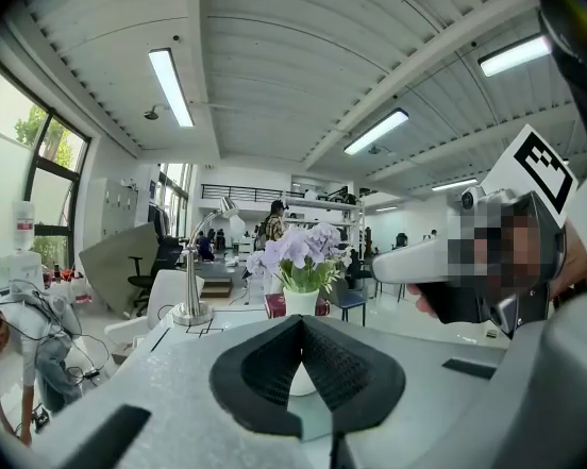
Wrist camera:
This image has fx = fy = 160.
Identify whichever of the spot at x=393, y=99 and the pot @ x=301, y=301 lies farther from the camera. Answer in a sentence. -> That's the spot at x=393, y=99.
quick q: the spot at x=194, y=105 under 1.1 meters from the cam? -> No
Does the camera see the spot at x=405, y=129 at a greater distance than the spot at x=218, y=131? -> No
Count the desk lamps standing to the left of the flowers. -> One
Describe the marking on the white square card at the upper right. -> A black-and-white square marker pattern
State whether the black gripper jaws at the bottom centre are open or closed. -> Closed or nearly closed
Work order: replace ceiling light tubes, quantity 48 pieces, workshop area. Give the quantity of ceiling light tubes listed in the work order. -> The work order lists 48 pieces of ceiling light tubes.
